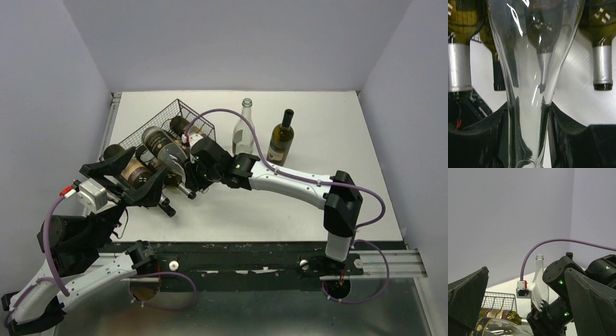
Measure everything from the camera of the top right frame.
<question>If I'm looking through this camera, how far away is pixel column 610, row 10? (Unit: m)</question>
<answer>Looks like 0.187 m.</answer>
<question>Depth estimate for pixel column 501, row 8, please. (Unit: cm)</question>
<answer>It's 9.4 cm away.</answer>
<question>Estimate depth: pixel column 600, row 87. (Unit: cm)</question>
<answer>Maybe 21.0 cm.</answer>
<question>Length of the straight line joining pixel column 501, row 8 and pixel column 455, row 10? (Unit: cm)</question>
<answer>Close to 10.1 cm.</answer>
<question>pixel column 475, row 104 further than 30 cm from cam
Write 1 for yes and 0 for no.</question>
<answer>1</answer>
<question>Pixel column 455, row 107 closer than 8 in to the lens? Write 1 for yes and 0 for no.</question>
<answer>0</answer>
